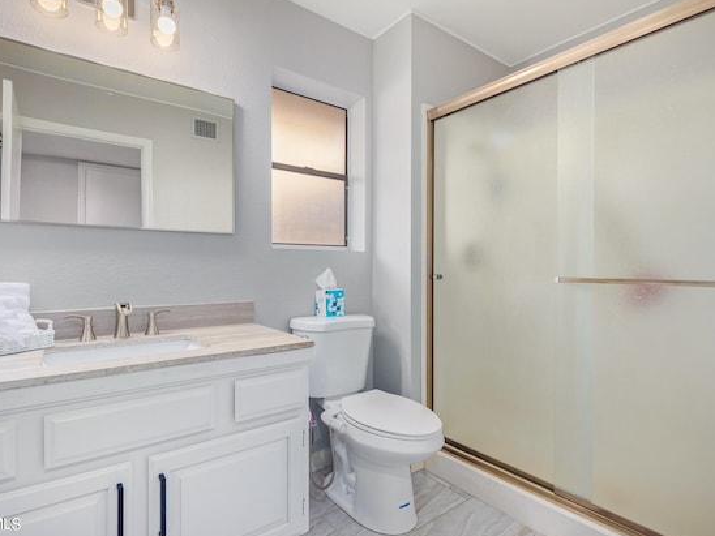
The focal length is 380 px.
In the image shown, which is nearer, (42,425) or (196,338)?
(42,425)

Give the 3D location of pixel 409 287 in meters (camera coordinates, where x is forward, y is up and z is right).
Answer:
(2.03, -0.11, 0.27)

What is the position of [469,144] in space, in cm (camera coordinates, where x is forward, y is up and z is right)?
(196, 64, 57)

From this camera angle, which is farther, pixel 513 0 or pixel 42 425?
pixel 513 0

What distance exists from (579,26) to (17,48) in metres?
2.69

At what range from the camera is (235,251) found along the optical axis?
1.75 m

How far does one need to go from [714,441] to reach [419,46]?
210 cm

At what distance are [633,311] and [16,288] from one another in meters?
2.15

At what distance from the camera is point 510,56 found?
2509 millimetres

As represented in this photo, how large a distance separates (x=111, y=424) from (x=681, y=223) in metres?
1.85

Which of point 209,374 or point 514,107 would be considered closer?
point 209,374

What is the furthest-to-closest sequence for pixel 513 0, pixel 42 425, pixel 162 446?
pixel 513 0, pixel 162 446, pixel 42 425

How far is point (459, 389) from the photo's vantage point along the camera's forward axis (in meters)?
2.00

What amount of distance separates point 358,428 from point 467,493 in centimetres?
75

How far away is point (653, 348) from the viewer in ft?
4.47

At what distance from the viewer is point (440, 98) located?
2.16 meters

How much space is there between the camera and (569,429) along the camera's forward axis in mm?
1573

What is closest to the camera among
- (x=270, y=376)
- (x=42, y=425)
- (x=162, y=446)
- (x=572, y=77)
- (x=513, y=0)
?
(x=42, y=425)

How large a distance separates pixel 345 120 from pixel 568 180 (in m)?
1.33

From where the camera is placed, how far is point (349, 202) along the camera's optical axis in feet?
7.64

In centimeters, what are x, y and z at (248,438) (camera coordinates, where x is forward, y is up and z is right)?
(124, -57, -36)

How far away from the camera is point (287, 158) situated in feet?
6.96

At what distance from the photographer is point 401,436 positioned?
56.4 inches
